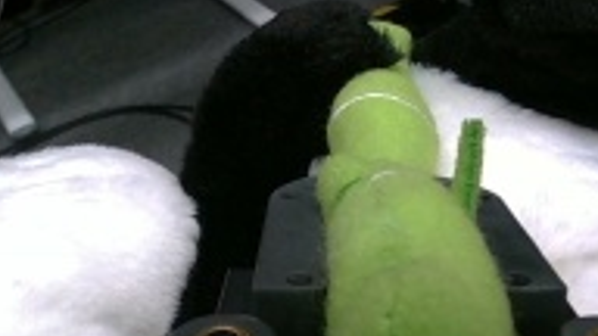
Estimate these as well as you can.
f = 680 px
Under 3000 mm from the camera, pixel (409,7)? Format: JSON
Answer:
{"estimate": true}
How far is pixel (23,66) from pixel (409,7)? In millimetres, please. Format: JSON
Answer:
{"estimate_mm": 1127}
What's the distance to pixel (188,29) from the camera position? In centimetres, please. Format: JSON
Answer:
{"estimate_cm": 208.4}
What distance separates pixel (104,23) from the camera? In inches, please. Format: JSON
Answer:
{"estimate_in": 85.6}
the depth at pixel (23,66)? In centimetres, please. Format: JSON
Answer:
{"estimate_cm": 201.9}
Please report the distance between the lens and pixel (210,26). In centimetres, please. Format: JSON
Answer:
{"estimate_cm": 208.0}
